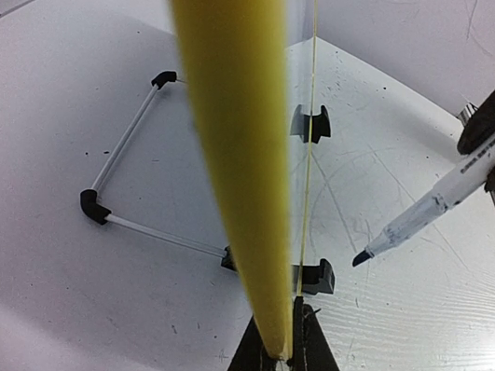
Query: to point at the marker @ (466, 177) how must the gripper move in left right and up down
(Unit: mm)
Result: right 53 mm, up 44 mm
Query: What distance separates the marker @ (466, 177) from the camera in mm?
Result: 83 mm
